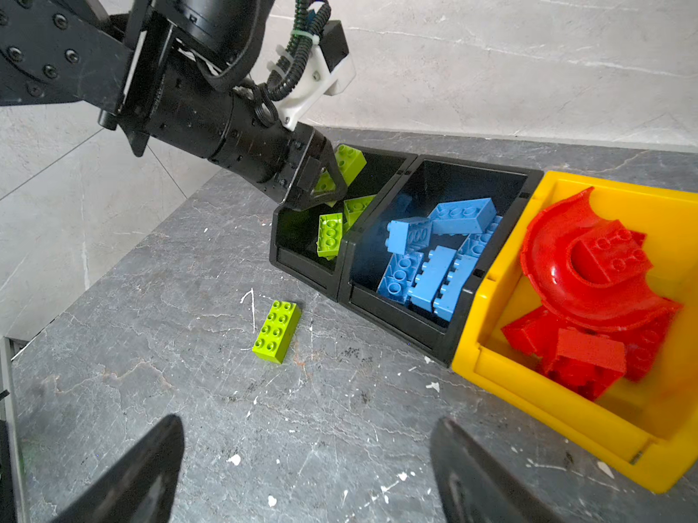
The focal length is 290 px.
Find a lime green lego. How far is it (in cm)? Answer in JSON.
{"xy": [281, 322], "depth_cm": 33.7}
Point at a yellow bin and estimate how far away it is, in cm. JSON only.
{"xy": [653, 422], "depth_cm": 19.6}
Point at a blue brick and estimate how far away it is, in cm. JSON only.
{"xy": [435, 267], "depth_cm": 28.8}
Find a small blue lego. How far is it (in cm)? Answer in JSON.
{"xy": [464, 216], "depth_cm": 31.2}
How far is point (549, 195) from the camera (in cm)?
24.8
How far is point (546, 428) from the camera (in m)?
0.22
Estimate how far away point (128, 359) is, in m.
0.42
